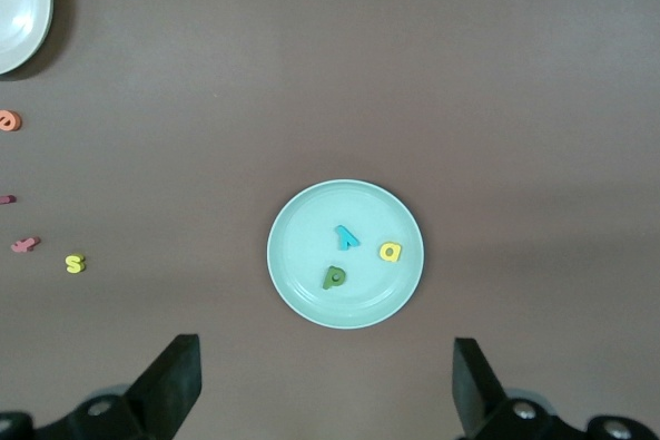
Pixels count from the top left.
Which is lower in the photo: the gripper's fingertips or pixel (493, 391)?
pixel (493, 391)
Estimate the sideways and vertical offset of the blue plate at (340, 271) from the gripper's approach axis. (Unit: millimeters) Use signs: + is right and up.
(-10, -93)
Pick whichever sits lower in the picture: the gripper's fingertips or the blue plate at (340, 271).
the gripper's fingertips
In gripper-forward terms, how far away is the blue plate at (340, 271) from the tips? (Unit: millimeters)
396
